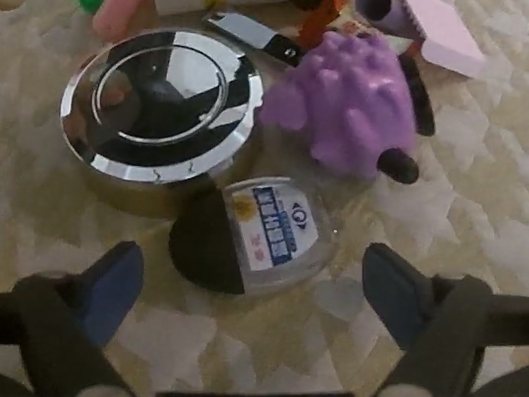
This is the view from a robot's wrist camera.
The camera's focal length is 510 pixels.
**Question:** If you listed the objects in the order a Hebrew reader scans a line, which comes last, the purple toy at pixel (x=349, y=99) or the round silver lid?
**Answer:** the round silver lid

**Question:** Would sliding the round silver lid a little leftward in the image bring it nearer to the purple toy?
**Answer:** no

